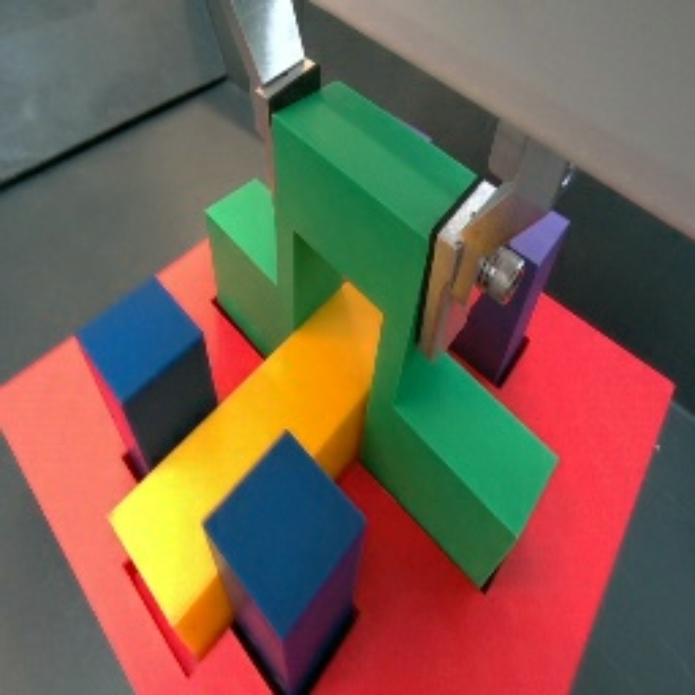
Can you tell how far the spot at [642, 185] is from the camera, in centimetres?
Its depth is about 6.2 centimetres.

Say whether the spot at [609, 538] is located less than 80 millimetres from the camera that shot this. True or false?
false

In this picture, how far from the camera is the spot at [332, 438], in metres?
It's roughly 0.156 metres from the lens.

